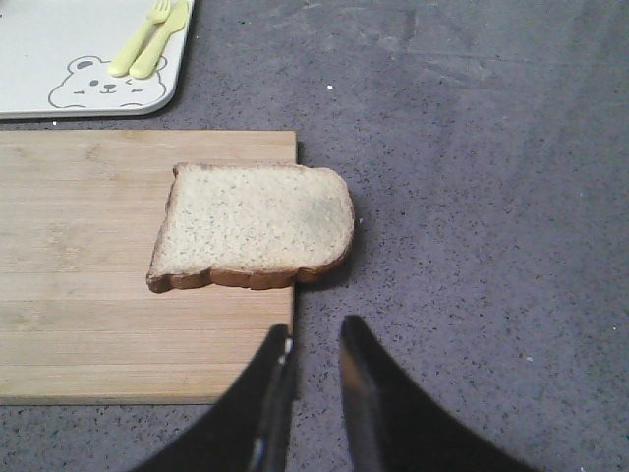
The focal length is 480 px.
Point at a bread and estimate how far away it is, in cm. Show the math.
Pixel: (258, 226)
Edge pixels: (161, 228), (353, 228)
Span in pixels = 353 - 161 = 192 px
Physical span ≈ 13.5 cm
Distance = focal length · physical span / span in pixels = 480 · 13.5 / 192 = 33.8 cm
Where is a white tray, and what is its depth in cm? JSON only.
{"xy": [60, 43], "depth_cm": 55.0}
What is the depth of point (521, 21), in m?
0.589
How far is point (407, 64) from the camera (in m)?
0.533
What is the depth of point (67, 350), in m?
0.303
